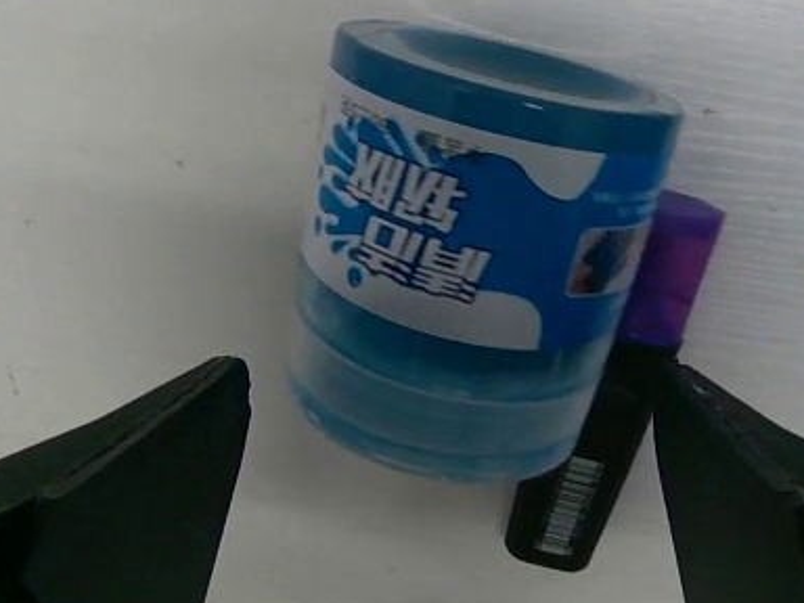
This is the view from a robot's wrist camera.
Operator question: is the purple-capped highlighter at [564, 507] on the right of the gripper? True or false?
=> true
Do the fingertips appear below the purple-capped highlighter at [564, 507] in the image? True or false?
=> false
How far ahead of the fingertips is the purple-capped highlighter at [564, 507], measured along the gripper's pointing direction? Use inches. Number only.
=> 0.3
